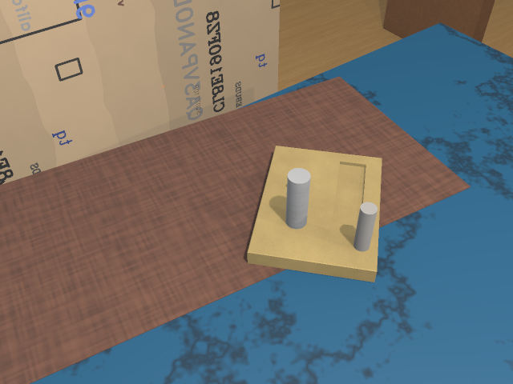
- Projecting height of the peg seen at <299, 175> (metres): 0.049
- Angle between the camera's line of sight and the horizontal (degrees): 45
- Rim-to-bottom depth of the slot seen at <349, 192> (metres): 0.003
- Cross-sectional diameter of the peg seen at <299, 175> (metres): 0.017
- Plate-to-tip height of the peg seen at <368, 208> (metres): 0.041
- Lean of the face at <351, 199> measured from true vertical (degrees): 90
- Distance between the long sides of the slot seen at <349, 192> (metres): 0.023
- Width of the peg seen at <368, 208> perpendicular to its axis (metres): 0.012
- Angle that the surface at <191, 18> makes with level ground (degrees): 90
